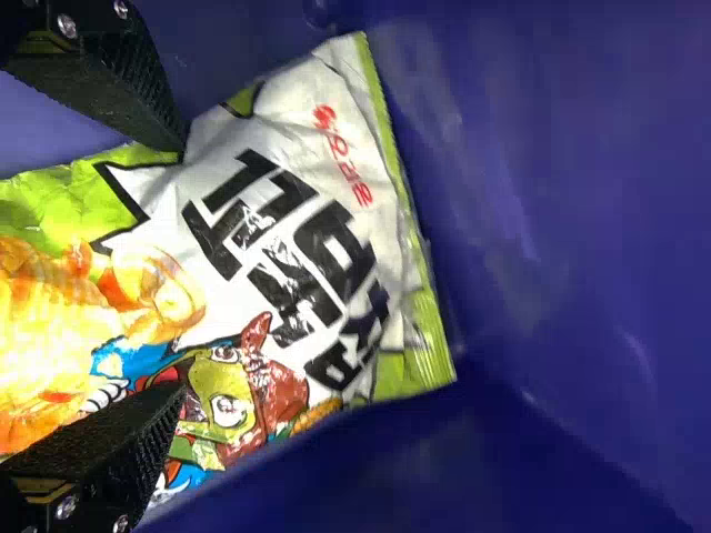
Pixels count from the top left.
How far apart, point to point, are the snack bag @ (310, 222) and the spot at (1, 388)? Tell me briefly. 4.7 inches or so.
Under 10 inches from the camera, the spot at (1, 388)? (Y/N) Y
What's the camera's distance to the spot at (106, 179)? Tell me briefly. About 6.8 inches from the camera.
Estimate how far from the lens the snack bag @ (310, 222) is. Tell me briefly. About 6.9 inches.
